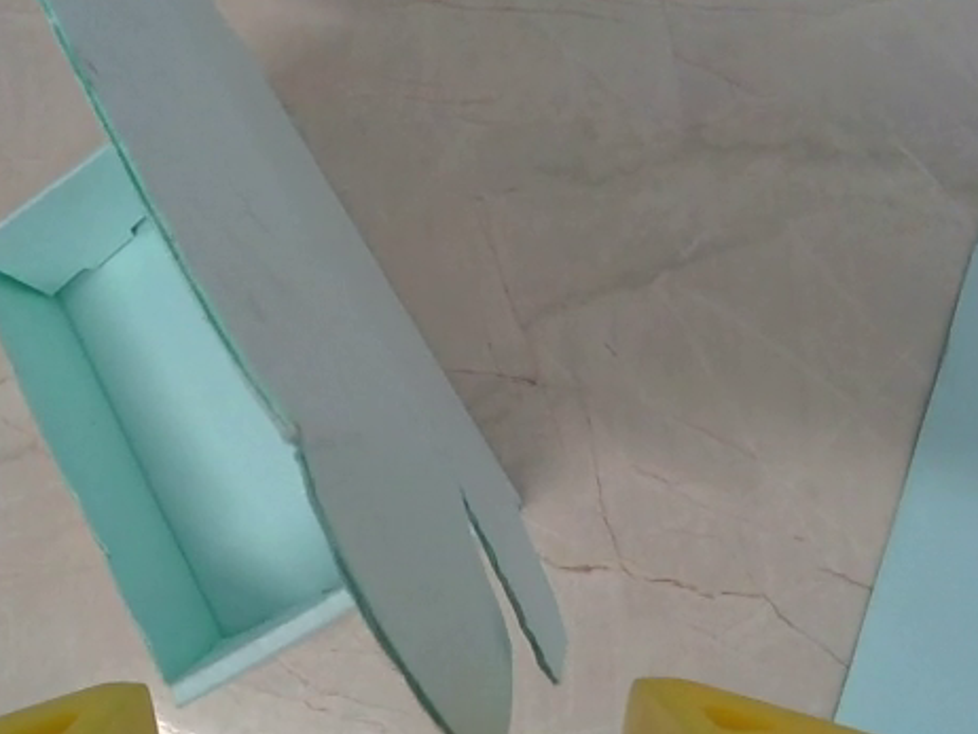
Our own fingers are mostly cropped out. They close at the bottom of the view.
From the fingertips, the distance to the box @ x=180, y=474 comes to 18.6 cm.
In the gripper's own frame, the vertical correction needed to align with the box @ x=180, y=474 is 6.4 cm down.
